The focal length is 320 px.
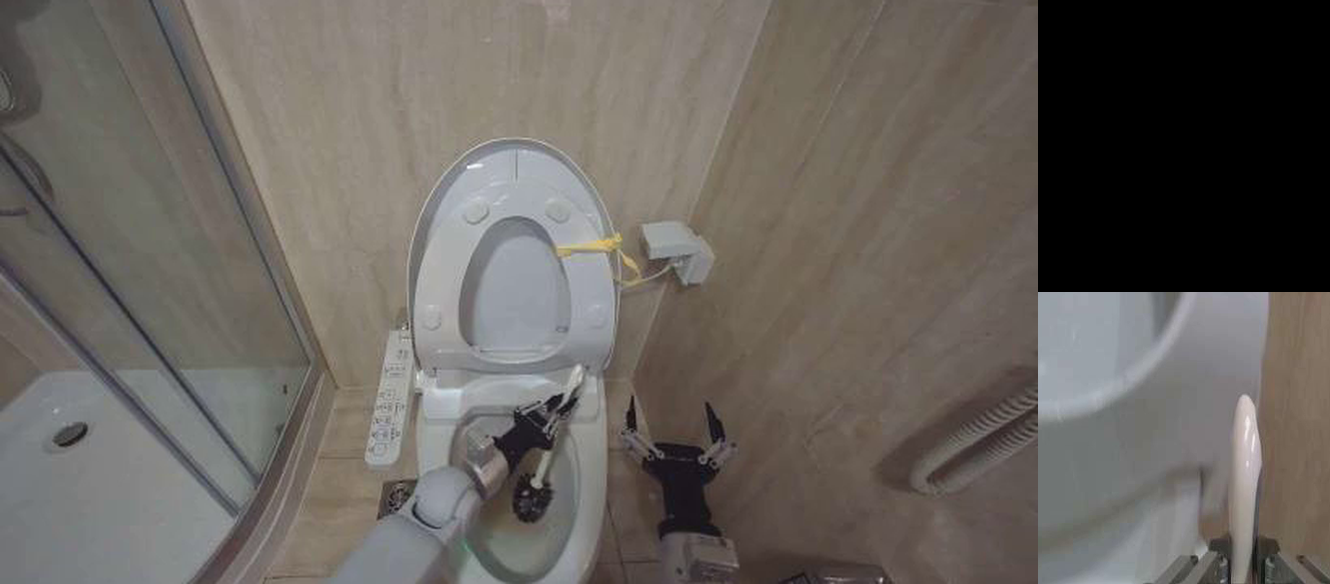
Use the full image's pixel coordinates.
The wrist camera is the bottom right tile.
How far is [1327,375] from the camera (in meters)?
0.554

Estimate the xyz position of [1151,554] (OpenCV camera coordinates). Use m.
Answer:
(-0.028, 0.078, 0.286)

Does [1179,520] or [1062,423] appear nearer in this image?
[1062,423]

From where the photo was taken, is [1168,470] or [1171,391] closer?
[1171,391]

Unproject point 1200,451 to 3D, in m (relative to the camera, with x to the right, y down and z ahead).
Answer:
(0.015, 0.009, 0.278)

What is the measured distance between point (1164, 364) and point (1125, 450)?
0.171ft

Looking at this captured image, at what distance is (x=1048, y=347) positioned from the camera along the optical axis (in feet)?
0.815

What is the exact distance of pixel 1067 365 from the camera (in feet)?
0.829

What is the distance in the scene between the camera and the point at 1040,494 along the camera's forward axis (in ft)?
0.665

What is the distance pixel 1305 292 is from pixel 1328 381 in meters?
0.146

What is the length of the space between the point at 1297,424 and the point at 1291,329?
14.6 cm

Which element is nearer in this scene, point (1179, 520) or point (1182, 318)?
point (1182, 318)

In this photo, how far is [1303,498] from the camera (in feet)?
1.913

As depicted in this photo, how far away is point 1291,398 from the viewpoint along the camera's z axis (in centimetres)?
60.9

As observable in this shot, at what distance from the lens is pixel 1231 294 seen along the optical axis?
243 mm

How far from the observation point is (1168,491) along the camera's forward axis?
28.3 cm

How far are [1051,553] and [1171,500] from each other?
0.098m
